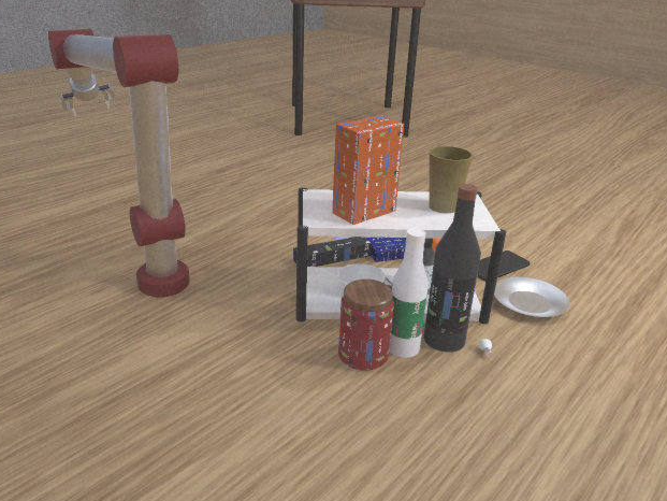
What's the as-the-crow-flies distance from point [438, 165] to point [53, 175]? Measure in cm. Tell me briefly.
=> About 117.7 cm, straight-line.
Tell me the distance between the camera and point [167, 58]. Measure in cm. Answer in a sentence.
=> It's 98.4 cm away.
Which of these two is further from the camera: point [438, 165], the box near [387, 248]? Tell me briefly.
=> Farther: the box near [387, 248]
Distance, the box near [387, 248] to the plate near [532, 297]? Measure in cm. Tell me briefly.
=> 32.4 cm
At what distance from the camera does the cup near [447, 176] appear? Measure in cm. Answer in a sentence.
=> I'd estimate 110.2 cm.
